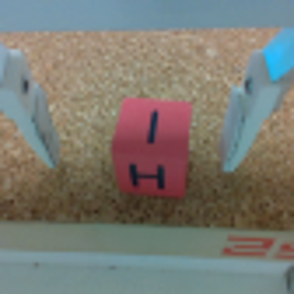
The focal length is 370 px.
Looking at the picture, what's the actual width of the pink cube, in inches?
1.2
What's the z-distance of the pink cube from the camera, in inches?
6.2
